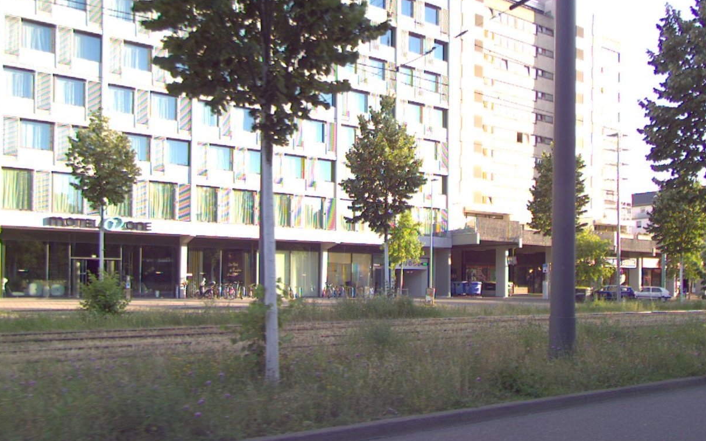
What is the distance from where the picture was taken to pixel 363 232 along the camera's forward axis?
4587cm

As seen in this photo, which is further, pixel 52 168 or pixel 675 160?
pixel 52 168

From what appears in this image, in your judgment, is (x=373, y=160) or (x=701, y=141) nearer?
(x=701, y=141)

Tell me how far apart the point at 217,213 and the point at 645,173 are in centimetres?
3053

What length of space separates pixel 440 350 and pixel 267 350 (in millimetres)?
3443

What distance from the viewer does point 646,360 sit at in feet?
27.1

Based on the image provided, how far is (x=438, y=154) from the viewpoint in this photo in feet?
168

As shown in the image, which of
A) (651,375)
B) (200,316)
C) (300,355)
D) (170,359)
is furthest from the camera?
(200,316)

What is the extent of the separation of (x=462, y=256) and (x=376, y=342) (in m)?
52.3

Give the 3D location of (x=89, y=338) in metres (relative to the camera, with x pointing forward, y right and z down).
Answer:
(10.05, -4.79, 2.06)

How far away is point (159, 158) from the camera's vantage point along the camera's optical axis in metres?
37.2

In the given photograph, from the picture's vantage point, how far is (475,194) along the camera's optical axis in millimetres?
66558

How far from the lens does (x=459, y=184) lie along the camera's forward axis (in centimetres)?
6525

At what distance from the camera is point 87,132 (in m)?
15.2

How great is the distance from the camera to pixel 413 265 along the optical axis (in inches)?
2136

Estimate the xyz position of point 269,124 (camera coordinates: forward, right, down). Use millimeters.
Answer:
(6341, -920, -1000)

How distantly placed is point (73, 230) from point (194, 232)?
26.4ft

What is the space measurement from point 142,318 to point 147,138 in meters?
25.2

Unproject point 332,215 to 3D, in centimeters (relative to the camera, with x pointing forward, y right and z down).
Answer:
(4440, -161, -37)

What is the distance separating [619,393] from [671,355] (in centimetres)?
198

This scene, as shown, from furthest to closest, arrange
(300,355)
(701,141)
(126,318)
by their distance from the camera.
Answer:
(126,318)
(701,141)
(300,355)

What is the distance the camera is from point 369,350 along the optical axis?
828 cm

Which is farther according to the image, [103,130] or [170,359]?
[103,130]
